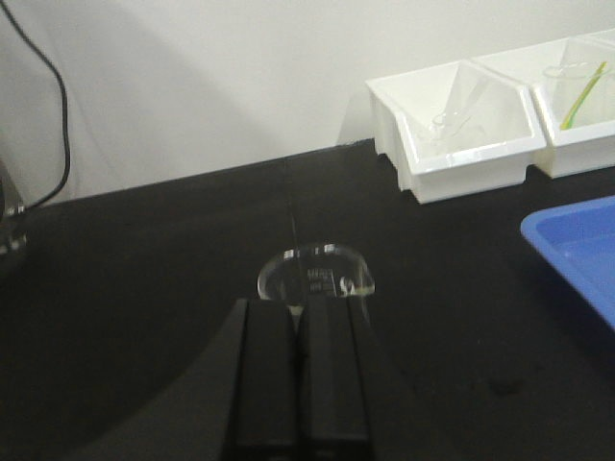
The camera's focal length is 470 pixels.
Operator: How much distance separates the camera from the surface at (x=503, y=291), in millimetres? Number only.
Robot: 434
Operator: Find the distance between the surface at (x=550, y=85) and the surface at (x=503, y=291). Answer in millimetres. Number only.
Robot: 402
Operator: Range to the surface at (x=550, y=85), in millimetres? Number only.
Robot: 690
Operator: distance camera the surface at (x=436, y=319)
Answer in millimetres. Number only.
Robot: 419
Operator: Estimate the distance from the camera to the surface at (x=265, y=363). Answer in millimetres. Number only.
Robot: 90
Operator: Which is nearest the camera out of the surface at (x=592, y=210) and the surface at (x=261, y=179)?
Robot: surface at (x=592, y=210)
